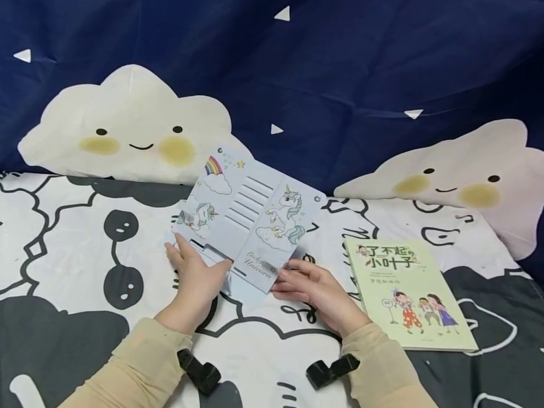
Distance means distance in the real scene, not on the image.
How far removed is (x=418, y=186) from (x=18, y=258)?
0.758 metres

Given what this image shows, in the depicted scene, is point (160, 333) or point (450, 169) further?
point (450, 169)

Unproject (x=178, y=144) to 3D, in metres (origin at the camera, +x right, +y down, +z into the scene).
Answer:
(-0.189, -0.134, 0.652)

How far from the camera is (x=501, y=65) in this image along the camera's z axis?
496 mm

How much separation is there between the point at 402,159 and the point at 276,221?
0.412m

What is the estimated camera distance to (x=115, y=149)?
0.643 metres

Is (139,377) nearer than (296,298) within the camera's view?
Yes

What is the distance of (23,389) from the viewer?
0.360m

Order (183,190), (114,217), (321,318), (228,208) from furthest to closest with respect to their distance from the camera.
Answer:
(183,190) → (114,217) → (228,208) → (321,318)

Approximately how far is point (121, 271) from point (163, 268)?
0.218 ft

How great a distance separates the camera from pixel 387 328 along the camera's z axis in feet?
1.590

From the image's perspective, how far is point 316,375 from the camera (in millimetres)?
407

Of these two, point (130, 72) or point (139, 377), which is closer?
point (139, 377)

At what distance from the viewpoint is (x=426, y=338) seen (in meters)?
0.478

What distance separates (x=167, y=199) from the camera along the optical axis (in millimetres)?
654

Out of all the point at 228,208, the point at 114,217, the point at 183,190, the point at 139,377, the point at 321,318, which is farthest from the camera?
the point at 183,190

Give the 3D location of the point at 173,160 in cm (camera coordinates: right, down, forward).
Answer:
(-20.5, -10.0, 66.8)

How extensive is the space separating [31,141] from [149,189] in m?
0.237

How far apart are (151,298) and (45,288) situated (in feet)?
0.521

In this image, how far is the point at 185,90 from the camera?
54.5 cm

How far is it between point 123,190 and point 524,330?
0.745 meters

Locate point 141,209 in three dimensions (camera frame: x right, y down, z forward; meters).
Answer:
(-0.253, 0.012, 0.620)

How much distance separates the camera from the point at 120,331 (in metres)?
0.434
